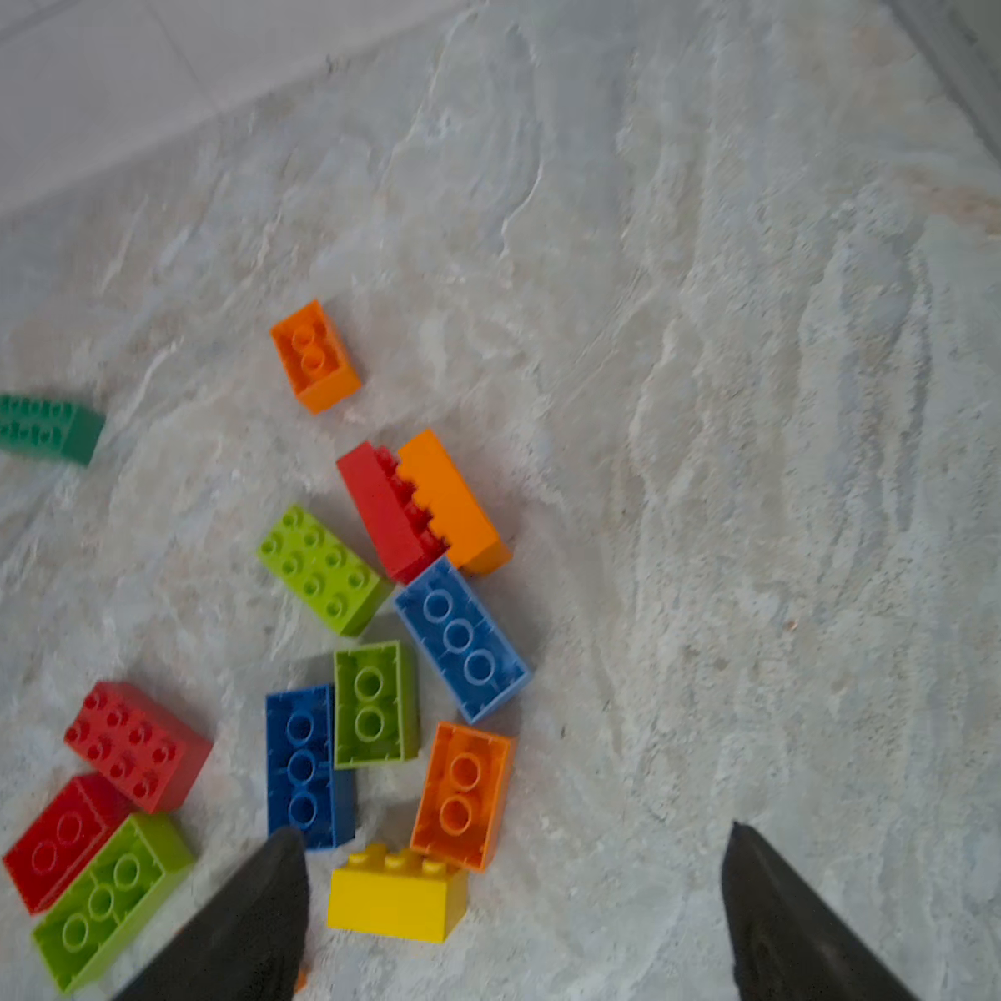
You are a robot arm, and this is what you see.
Suppose the planner flips the frame vertically. Which side, right or left, holds the orange brick seen at (306, 339)?
left

To hide the studs-up lime brick seen at (306, 557), which half of the photo should you cover, the right or left?
left

Suppose the studs-up lime brick seen at (306, 557) slid a tiny bit left within the picture. Would its on-screen distance from the blue brick seen at (484, 672) grow?
yes

Which half of the picture (right or left) would you mask so that the orange brick seen at (306, 339) stays visible?
right

